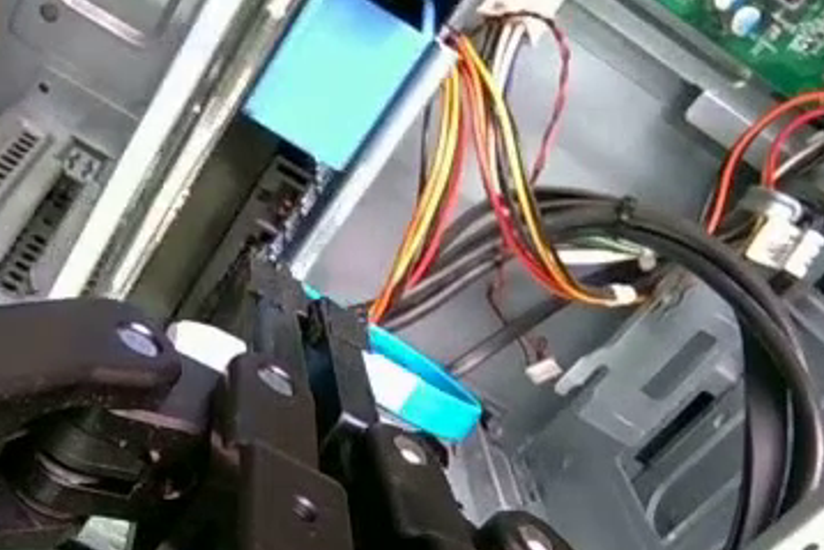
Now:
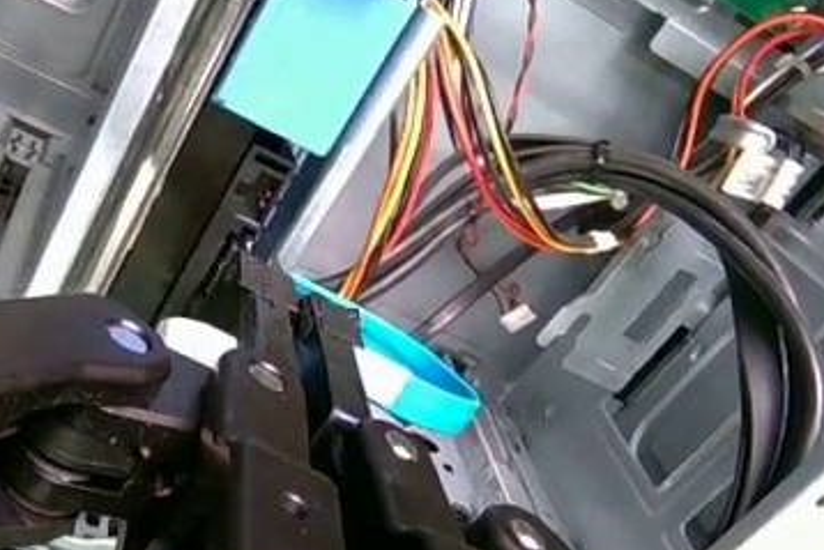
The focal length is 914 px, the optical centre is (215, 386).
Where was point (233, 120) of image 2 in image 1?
[259, 131]
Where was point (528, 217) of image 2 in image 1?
[548, 264]
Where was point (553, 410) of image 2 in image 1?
[570, 462]
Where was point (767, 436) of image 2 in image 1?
[766, 489]
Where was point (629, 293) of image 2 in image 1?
[648, 349]
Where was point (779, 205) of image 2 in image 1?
[800, 274]
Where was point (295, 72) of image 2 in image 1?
[316, 91]
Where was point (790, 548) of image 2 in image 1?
out of view
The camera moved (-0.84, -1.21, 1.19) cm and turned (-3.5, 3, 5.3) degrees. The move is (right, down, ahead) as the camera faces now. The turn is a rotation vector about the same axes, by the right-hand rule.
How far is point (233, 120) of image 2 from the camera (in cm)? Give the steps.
Match in image 1: (259, 131)
Lens distortion: small
Corrected for the turn = (259, 131) rotated by (3.5, -3, -5.3) degrees = (185, 69)
Shift in y = 69 - 120 = -51 px
Pixels from centre = 69 - 386 = -317 px
Depth = (focal length · move down - pixels from centre · move ahead) / shift = (914 · (-1.21) - (-317) · 1.19) / (-51) = (-1105.94 - (-377.23)) / (-51) = -728.71 / (-51) = 14.3 cm
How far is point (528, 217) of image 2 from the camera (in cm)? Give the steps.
Match in image 1: (548, 264)
Lens distortion: small
Corrected for the turn = (548, 264) rotated by (3.5, -3, -5.3) degrees = (483, 181)
Shift in x = 483 - 528 = -45 px
Pixels from centre = 483 - 215 = 268 px
Depth = (focal length · move right - pixels from centre · move ahead) / shift = (914 · (-0.84) - 268 · 1.19) / (-45) = (-767.76 - 318.92) / (-45) = -1086.68 / (-45) = 24.1 cm
